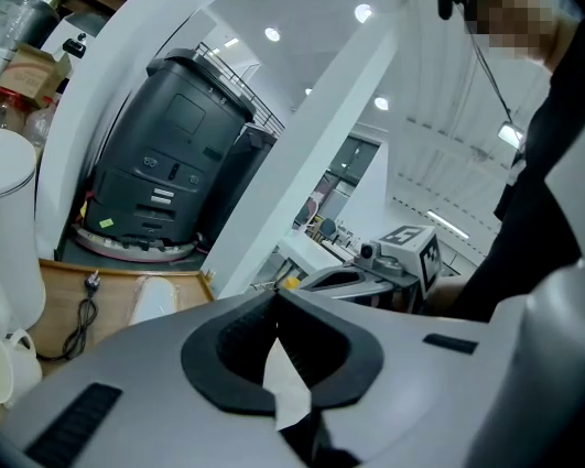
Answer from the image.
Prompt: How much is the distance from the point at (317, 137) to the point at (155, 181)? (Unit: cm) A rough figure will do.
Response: 77

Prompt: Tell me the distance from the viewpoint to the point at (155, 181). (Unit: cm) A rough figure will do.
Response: 56

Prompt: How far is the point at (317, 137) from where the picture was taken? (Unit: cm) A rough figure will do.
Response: 69

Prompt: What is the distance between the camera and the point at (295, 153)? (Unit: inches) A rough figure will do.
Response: 29

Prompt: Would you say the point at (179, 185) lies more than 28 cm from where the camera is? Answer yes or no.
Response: Yes.

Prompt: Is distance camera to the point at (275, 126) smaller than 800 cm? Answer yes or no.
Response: Yes.

